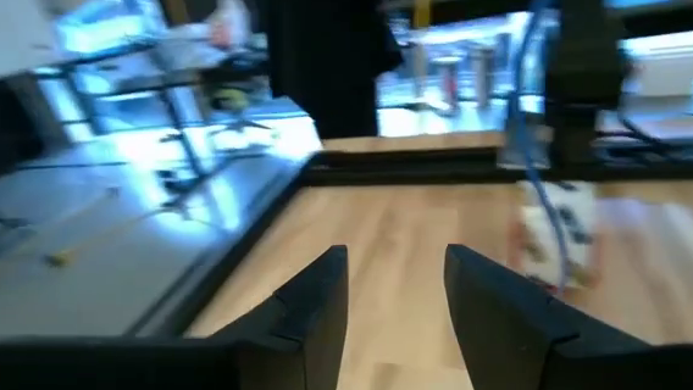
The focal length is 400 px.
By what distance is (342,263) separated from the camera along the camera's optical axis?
90mm

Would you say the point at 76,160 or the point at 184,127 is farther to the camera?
the point at 76,160

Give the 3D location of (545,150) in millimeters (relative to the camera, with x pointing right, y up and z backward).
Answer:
(243, 54, -474)

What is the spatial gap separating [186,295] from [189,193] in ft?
8.613

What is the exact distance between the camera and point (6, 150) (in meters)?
3.598

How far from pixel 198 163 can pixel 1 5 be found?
2.195 meters

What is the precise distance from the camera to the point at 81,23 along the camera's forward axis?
355.7 centimetres

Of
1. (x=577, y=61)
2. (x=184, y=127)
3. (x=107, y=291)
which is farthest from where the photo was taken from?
(x=184, y=127)

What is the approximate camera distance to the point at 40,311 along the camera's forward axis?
6.240ft

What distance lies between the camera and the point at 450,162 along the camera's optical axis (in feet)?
1.796

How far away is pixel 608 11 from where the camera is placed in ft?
1.243

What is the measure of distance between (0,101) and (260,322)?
4.668 metres

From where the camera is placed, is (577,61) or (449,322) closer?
(449,322)

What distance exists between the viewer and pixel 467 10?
2.641ft

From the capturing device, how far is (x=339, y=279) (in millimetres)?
85

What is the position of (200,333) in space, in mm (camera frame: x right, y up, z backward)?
(-138, -131, -374)

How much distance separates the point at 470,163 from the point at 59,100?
4551mm

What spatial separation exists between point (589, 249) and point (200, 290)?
355 millimetres

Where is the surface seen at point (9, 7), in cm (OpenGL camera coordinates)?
(-280.6, 155.9, -331.5)

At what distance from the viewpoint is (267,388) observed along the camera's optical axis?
44 millimetres

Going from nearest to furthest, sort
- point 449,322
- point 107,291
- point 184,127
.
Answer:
point 449,322 < point 107,291 < point 184,127

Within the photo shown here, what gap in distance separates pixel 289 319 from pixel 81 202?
360.7 cm

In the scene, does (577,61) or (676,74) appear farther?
(676,74)
